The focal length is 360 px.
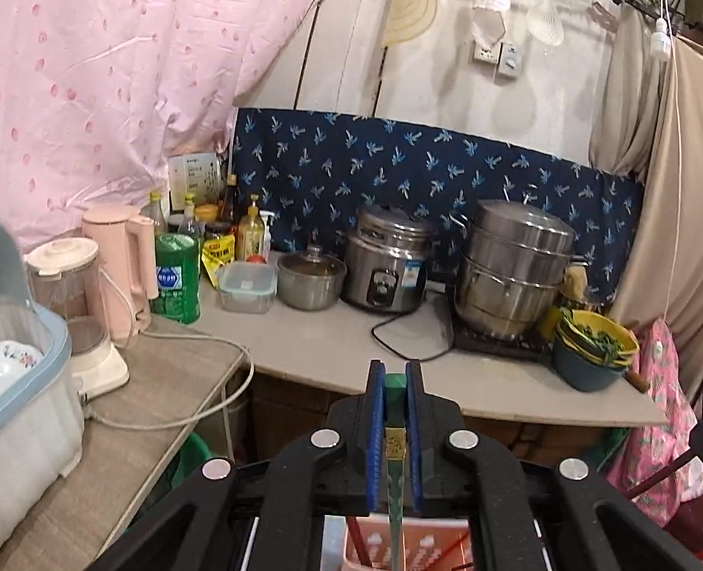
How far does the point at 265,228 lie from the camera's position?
1105mm

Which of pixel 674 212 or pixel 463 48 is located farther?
pixel 463 48

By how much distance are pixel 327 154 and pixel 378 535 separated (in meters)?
1.061

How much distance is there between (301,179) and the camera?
3.825ft

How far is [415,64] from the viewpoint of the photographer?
104.1cm

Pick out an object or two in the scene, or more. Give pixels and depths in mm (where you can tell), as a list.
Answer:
- rice cooker (388, 261): 902 mm
- green chopstick (395, 480)
- counter (336, 347): 801 mm

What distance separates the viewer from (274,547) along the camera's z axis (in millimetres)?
46

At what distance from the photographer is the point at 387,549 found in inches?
12.79

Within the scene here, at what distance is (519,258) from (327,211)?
0.673 meters

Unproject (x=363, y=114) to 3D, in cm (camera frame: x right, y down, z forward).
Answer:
(3.0, -59.4, 113.3)

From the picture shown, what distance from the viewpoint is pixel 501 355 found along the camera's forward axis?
2.772 feet

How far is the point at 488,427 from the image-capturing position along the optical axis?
2.606 feet

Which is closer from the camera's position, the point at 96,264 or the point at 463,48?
the point at 96,264

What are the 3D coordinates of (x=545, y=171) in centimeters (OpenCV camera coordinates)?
(62.2, -37.4, 98.6)

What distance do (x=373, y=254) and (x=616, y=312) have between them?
856mm

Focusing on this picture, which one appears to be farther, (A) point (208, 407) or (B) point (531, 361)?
(B) point (531, 361)

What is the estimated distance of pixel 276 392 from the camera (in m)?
0.855

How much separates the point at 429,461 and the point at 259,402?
0.888 metres
